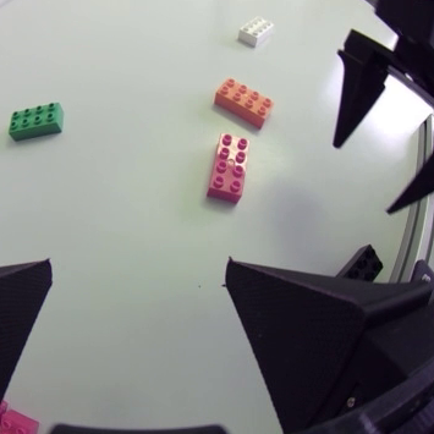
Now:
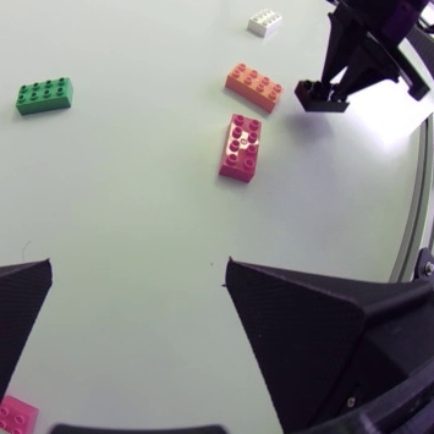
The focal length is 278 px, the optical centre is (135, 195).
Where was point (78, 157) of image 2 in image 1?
[70, 182]
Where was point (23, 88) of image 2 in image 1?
[15, 115]
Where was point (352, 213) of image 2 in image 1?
[344, 227]
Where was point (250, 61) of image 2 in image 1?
[238, 76]
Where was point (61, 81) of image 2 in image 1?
[51, 106]
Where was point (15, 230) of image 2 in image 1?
[12, 254]
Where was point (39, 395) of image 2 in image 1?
[40, 405]
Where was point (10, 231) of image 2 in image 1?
[7, 256]
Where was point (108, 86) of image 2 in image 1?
[97, 108]
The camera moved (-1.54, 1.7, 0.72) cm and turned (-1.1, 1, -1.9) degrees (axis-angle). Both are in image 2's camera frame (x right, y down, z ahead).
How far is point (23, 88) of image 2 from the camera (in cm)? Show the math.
Match in image 1: (15, 115)
Lens distortion: too large to triangulate
Depth by eye ≈ 29.1 cm
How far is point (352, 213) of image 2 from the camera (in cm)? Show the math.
Match in image 1: (344, 227)
Lens distortion: too large to triangulate
Depth by eye ≈ 22.8 cm
